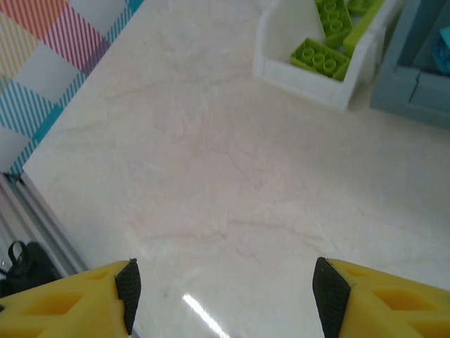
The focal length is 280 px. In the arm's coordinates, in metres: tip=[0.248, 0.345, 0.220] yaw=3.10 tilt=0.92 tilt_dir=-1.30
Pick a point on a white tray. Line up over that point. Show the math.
White tray: pixel (281, 42)
Spot straight below the gripper: (304, 281)
Gap right in the image ≈ 0.011 m, ignoring height (the point only appears left of the landing spot because of the viewpoint)
Gap up in the image ≈ 0.265 m
Image right, in the arm's axes = (cos(yaw), sin(yaw)) = (cos(3.10), sin(3.10)) = (-0.999, 0.042)
Image up, in the arm's axes = (-sin(yaw), cos(yaw)) = (-0.042, -0.999)
Move = gap right * image right + gap up * image up = 0.011 * (-0.999, 0.042) + 0.265 * (-0.042, -0.999) = (-0.022, -0.264) m
Target = tip + move = (0.248, 0.345) + (-0.022, -0.264) = (0.226, 0.081) m
Distance to move = sqrt((-0.022)^2 + (-0.264)^2) = 0.265 m
Lined up to begin with (within 0.02 m)? 0.265 >= 0.02, so no
